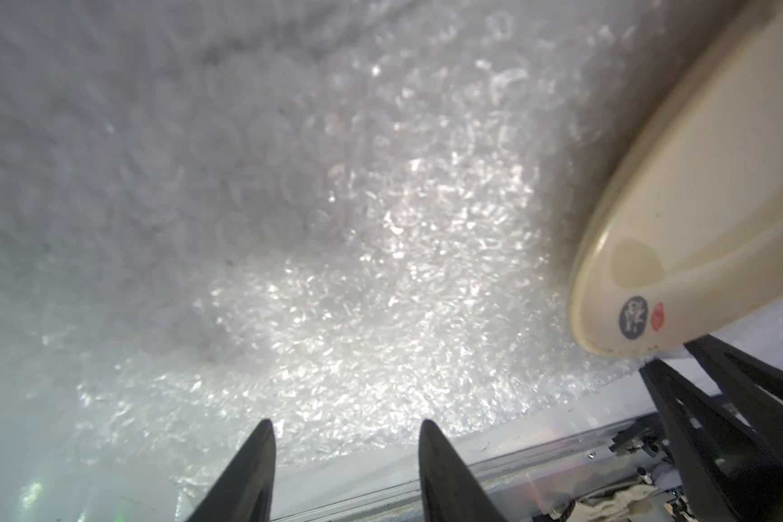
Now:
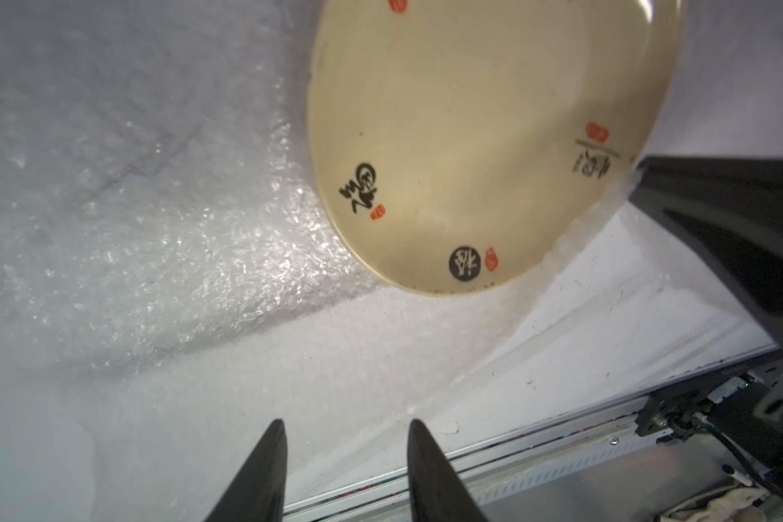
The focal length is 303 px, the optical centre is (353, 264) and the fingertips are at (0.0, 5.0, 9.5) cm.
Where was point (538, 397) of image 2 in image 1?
[568, 420]
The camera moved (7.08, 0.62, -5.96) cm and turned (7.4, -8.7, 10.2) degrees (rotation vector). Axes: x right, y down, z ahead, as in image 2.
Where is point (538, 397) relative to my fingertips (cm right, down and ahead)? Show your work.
Same point in image 1: (568, 420)
Lens distortion: small
With the camera's turn undone = (568, 420) rotated by (-7.4, 8.7, -10.2) degrees = (704, 446)
Shift in x = 704 − 538 = 166 px
Pixels from centre = 704 − 353 = 351 px
Depth = (focal length × move right − pixels from centre × move ahead) ÷ shift = (303 × 7.08 − 351 × (-5.96)) ÷ 166 = (2145.24 − (-2091.96)) ÷ 166 = 4237.2 ÷ 166 = 25.5 cm
Right of the camera ≈ 15.6 cm
Down from the camera ≈ 10.5 cm
From the fingertips = (right, down, depth) − fingertips = (15.6, 10.5, 25.5) − (0.0, 5.0, 9.5) = (15.6, 5.5, 16.0) cm
If I closed now, would that point be between the fingertips? no
